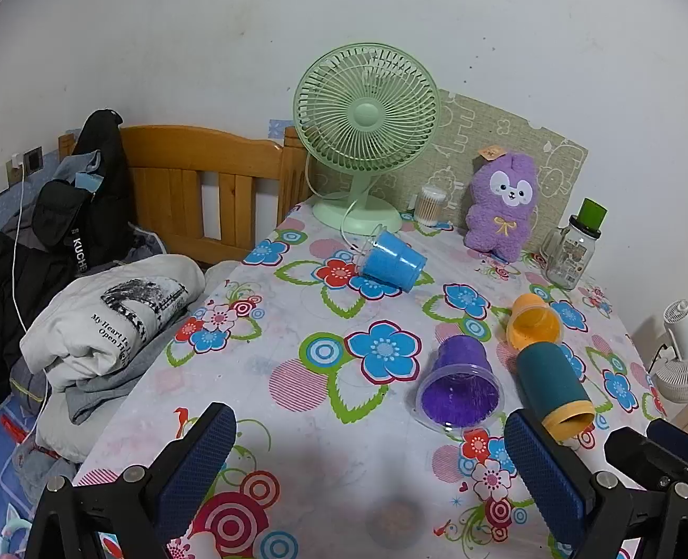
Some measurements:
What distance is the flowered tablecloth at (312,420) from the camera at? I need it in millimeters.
The depth is 265mm.

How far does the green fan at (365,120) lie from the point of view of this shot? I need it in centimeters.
Estimated at 42.4cm.

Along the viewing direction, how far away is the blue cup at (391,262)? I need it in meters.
Roughly 0.422m from the viewpoint.

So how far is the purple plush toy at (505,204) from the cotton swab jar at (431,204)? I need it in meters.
Looks like 0.152m.

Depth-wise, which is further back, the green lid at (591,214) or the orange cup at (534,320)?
The farther one is the green lid.

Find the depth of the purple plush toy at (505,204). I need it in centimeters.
It's roughly 55.3cm from the lens.

